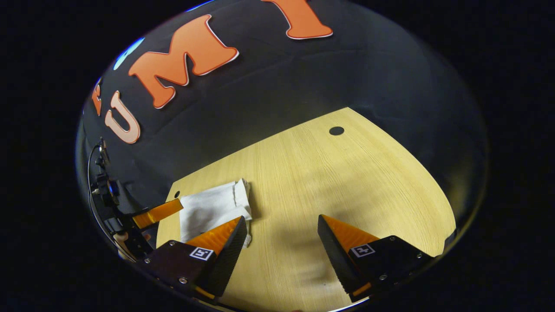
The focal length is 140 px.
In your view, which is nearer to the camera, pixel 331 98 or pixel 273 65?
pixel 273 65

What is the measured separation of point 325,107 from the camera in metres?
0.50

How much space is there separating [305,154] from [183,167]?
0.65 m

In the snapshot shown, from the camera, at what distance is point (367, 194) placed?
0.25 metres

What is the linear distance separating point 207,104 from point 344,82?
1.682 feet

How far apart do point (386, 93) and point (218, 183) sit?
0.80 metres

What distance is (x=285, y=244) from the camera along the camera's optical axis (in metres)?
0.26

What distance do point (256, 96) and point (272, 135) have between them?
0.700ft

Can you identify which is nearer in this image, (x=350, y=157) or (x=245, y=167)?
(x=350, y=157)

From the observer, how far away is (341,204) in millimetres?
264

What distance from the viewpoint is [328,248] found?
95mm

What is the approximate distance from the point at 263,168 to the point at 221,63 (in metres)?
0.42

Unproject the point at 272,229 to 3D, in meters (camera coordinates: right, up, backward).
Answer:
(-0.013, -0.191, -0.297)

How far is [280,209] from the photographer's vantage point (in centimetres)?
32.9

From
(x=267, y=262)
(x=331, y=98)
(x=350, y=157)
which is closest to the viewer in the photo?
(x=267, y=262)

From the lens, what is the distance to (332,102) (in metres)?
0.49

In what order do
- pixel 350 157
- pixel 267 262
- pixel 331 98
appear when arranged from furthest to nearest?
pixel 331 98, pixel 350 157, pixel 267 262

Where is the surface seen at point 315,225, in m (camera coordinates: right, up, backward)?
(0.080, -0.162, -0.259)

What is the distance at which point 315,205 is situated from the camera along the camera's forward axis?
0.971 feet

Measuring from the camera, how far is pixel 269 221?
31.6cm

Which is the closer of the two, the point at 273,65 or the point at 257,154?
the point at 273,65

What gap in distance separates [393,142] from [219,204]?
549 millimetres

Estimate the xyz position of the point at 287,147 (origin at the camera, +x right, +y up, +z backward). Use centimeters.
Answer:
(3.2, 4.8, -49.0)
